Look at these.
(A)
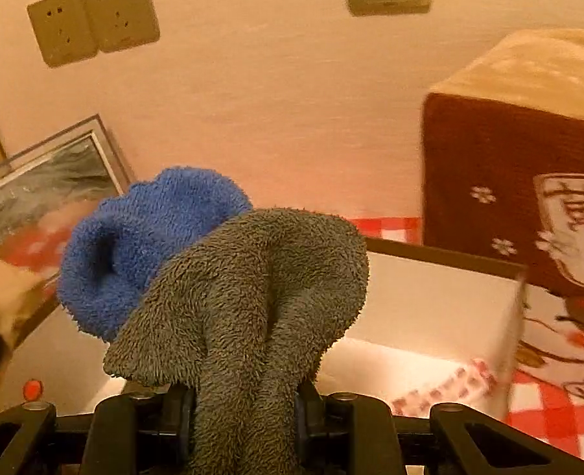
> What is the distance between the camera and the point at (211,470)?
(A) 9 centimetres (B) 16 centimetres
A
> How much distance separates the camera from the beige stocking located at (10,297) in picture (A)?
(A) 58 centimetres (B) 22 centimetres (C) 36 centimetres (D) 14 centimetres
B
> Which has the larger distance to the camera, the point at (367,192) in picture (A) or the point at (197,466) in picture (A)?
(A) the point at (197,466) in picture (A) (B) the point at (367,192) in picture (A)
B
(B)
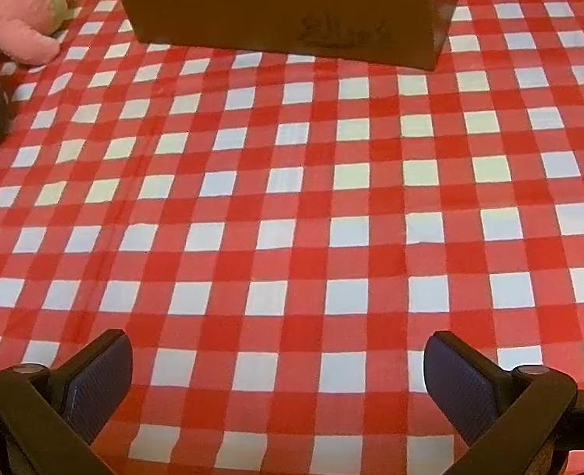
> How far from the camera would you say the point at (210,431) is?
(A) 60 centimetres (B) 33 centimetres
B
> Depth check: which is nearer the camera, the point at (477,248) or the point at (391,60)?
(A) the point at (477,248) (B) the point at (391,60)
A
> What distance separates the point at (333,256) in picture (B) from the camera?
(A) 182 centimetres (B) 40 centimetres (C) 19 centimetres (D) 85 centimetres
B
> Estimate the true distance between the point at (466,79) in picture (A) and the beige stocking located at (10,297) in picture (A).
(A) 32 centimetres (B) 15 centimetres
A
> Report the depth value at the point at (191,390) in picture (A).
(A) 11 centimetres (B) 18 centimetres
A
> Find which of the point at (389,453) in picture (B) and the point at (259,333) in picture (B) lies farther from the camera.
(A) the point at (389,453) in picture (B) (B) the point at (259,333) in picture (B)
B
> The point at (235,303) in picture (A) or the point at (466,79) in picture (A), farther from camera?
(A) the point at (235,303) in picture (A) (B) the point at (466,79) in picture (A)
B
